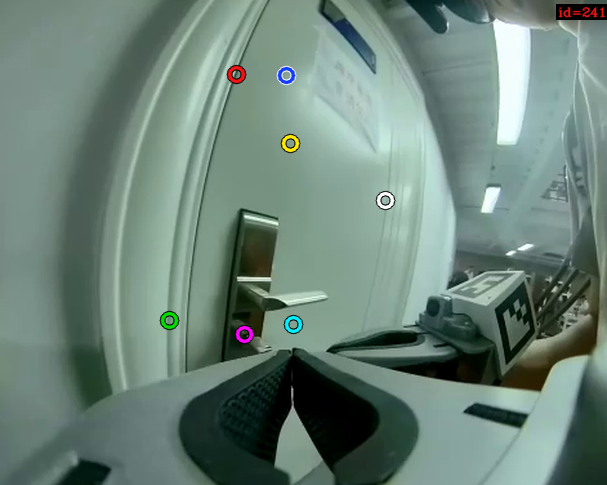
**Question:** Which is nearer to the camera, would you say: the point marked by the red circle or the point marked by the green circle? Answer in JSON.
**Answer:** {"result": "point marked by the green circle"}

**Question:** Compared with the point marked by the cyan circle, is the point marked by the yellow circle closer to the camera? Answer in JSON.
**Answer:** {"result": true}

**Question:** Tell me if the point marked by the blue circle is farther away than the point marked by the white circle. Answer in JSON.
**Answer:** {"result": false}

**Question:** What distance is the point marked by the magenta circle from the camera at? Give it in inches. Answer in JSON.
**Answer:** {"result_in": 11.3}

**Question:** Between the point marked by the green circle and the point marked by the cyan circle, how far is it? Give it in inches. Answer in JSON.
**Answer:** {"result_in": 9.6}

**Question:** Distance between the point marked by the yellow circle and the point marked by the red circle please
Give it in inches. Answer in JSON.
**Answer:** {"result_in": 5.8}

